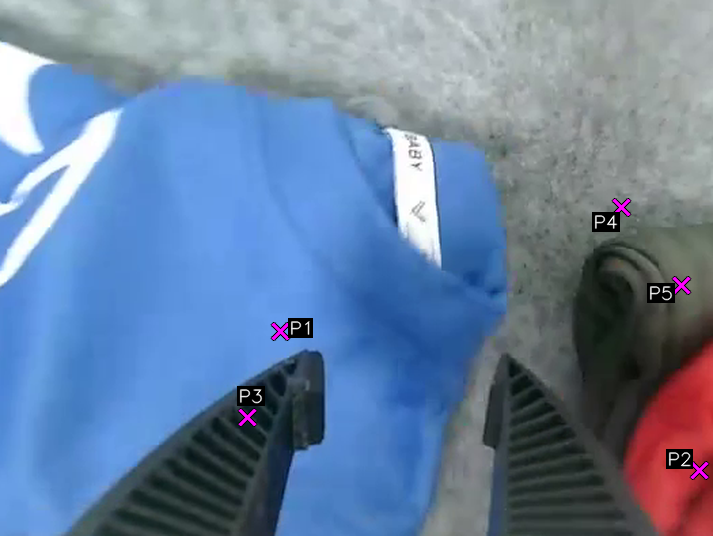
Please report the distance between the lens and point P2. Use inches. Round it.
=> 6 in
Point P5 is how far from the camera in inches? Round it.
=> 6 in
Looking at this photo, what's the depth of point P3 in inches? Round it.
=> 4 in
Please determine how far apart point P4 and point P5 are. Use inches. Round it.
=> 2 in
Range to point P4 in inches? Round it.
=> 8 in
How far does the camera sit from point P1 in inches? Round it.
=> 7 in
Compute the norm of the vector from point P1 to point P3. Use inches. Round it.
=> 3 in
